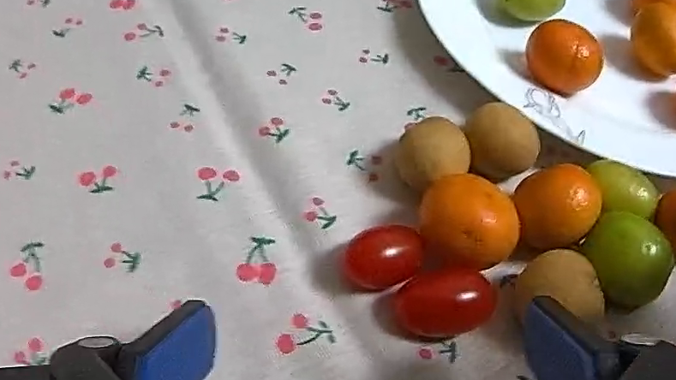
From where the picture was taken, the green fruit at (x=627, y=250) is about 7.6 in away.
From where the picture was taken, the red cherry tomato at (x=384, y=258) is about 7.5 in away.
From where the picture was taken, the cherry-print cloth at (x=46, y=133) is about 8.7 in away.
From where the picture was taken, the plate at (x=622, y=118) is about 10.2 in away.
